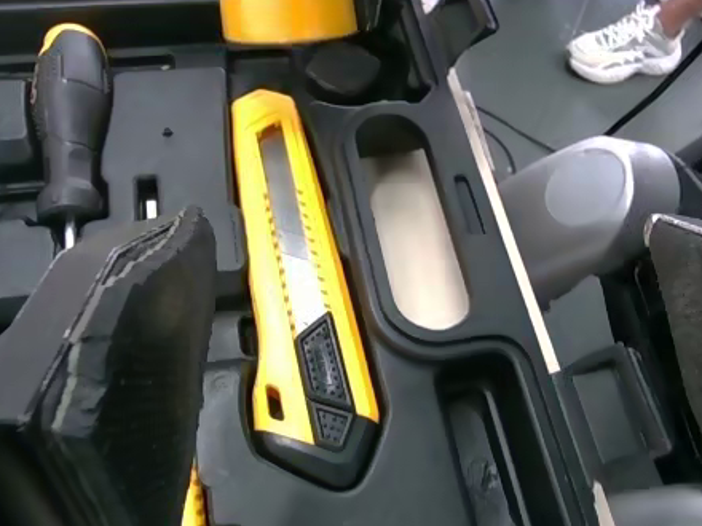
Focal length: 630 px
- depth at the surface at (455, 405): 19.3 cm
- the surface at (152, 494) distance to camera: 6.9 cm
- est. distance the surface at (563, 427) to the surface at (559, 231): 29.5 cm
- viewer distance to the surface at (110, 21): 23.4 cm
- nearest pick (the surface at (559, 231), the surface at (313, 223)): the surface at (313, 223)
